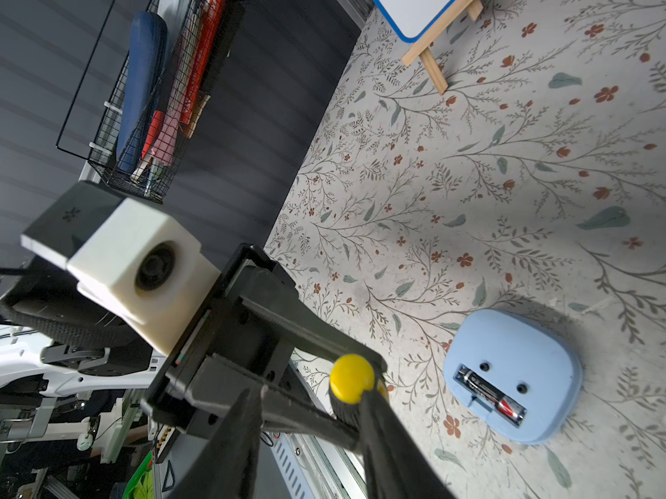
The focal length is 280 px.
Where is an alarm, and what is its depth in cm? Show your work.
Location: (530, 346)
Opposite edges: (481, 418), (543, 328)
Span in the image = sqrt((543 - 481)^2 + (418 - 328)^2) = 109 px
Actual span: about 9.2 cm
Depth = focal length * actual span / span in the image = 280 * 9.2 / 109 = 23.6 cm
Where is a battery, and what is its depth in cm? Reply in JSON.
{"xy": [491, 395], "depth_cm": 24.9}
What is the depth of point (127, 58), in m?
0.514
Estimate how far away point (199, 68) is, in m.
0.444
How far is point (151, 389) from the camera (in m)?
0.146
